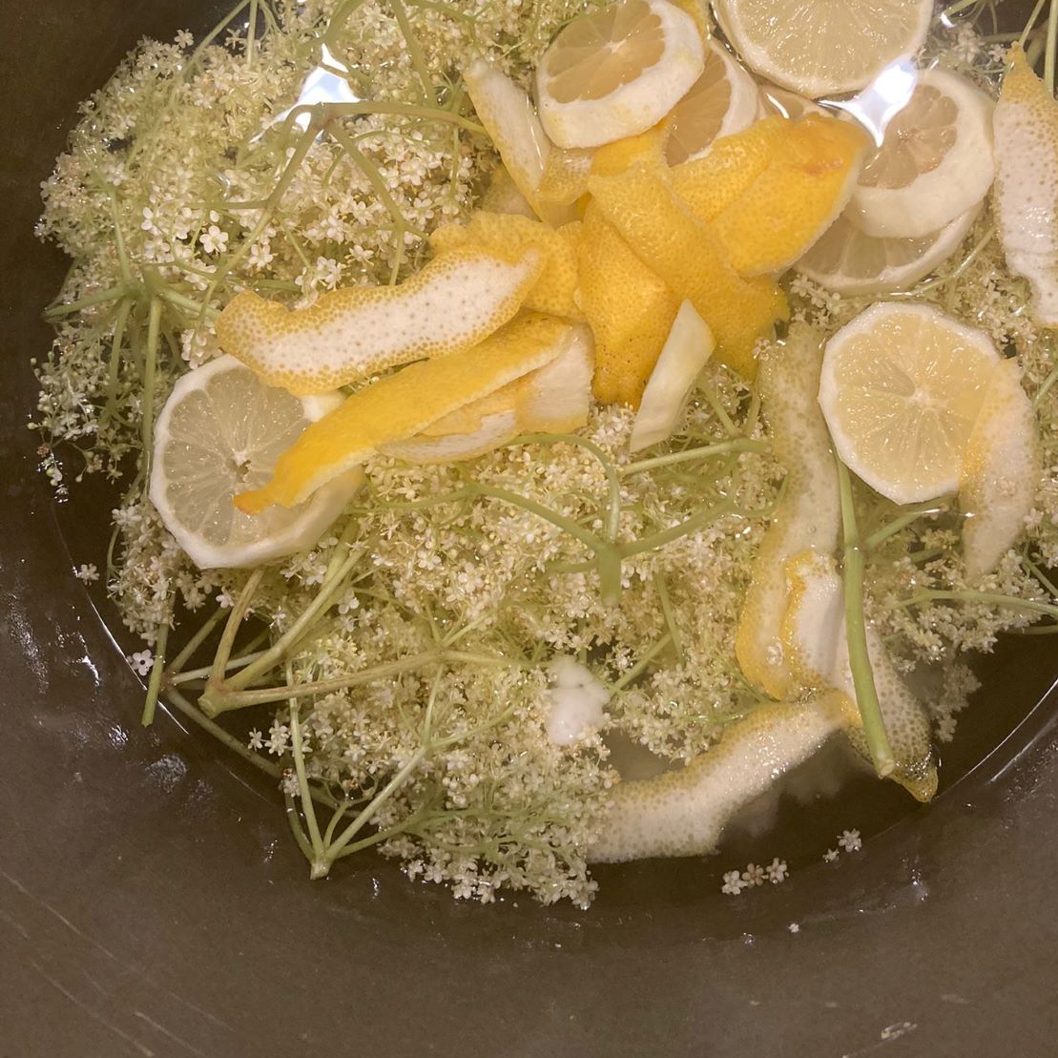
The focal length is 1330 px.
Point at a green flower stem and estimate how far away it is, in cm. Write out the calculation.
Pixel: (861, 635)
Endpoints: (836, 456), (884, 778)
Span in pixels = √((884 − 836)² + (778 − 456)²) = 326 px
True span ≈ 7.2 cm
Distance from the camera = focal length × true span ÷ span in pixels = 1330 × 7.2 ÷ 326 = 29.4 cm
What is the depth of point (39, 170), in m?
0.337
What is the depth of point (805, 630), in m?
0.301
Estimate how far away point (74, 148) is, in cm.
33.1
